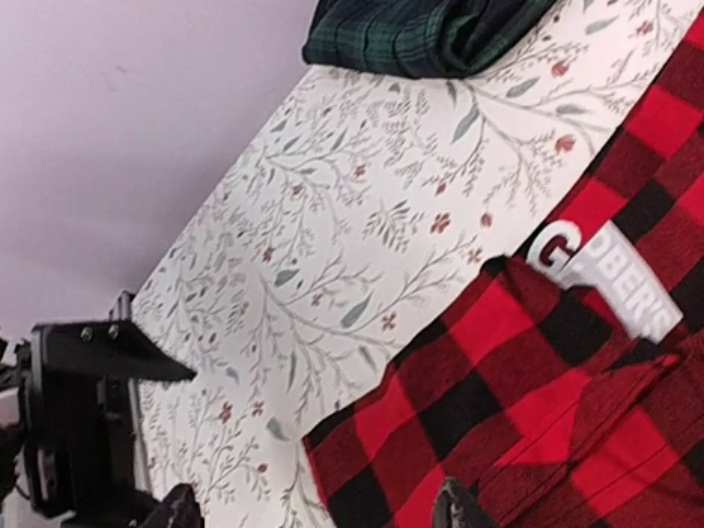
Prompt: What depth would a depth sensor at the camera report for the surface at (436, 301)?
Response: 13.2 inches.

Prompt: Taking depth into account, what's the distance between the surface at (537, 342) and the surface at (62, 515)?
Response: 10.9 inches.

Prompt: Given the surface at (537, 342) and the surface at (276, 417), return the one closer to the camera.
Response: The surface at (537, 342).

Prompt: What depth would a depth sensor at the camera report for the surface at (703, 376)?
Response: 6.5 inches.

